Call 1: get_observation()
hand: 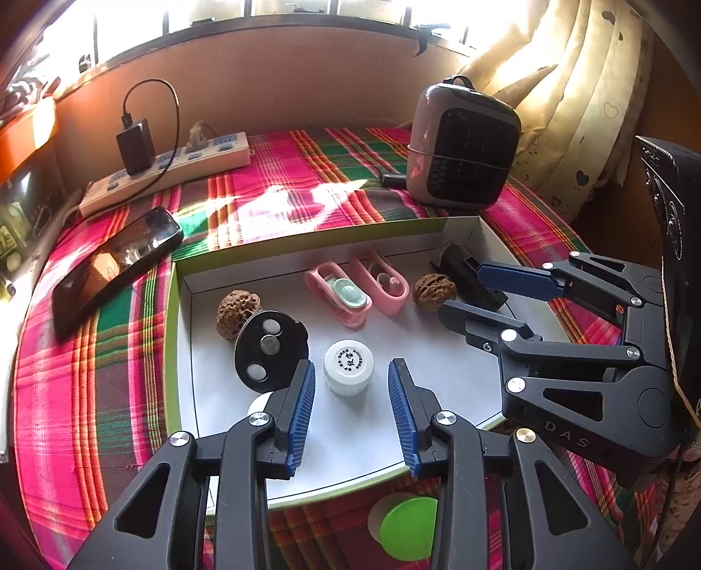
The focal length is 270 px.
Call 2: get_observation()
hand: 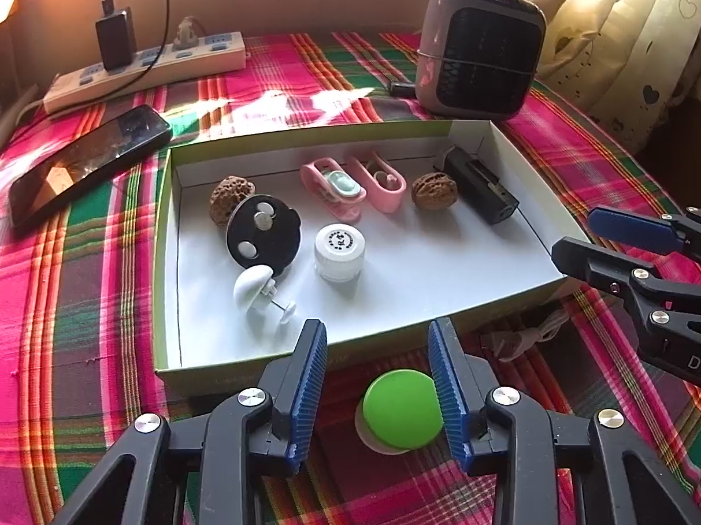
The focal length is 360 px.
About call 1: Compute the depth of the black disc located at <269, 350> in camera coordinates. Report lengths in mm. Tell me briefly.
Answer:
The camera is 129mm from the black disc located at <269, 350>.
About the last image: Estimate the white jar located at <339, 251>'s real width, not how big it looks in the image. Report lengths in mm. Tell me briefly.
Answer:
Somewhere near 26mm.
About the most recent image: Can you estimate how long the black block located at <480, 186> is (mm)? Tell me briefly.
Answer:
64mm or so.
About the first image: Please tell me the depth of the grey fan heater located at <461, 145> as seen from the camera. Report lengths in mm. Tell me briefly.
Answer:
Around 207mm.
